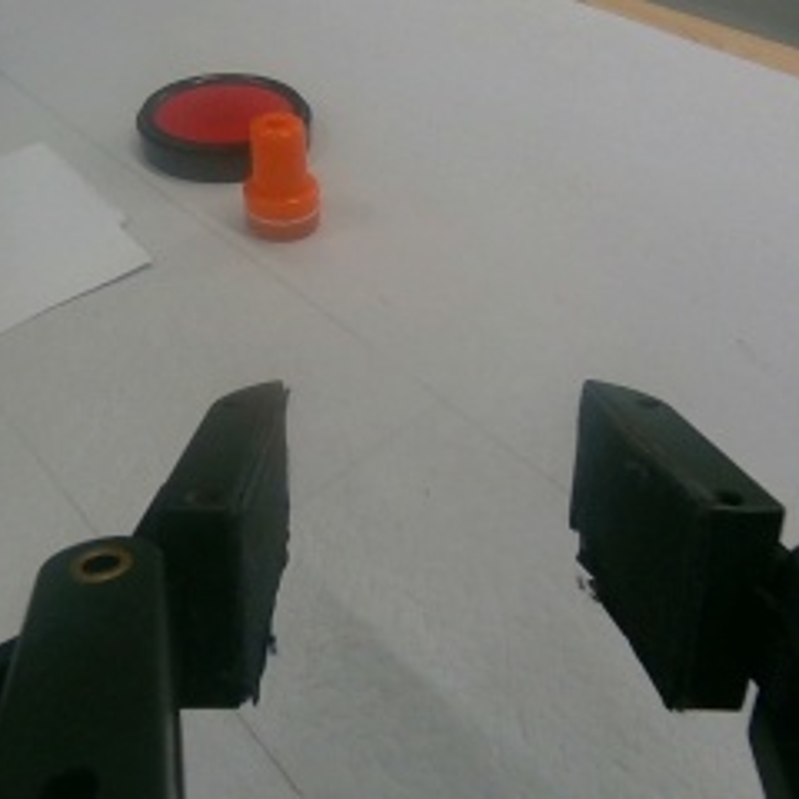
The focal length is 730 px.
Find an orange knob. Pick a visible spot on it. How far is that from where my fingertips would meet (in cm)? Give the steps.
Where the fingertips would meet: pixel (425, 441), depth ≈ 11.2 cm
Orange knob: pixel (277, 191), depth ≈ 24.0 cm
Ahead = object depth − fingertip depth = 24.0 − 11.2 = 12.8 cm
Right of the fingertips ≈ -3.9 cm
Down from the fingertips ≈ -7.5 cm
Straight-line distance = √(ahead² + right² + down²) = √(12.8² + (-3.9)² + (-7.5)²) = 15.3 cm
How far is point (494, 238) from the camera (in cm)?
25.6
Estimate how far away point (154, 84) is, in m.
0.333
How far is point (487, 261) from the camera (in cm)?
24.7
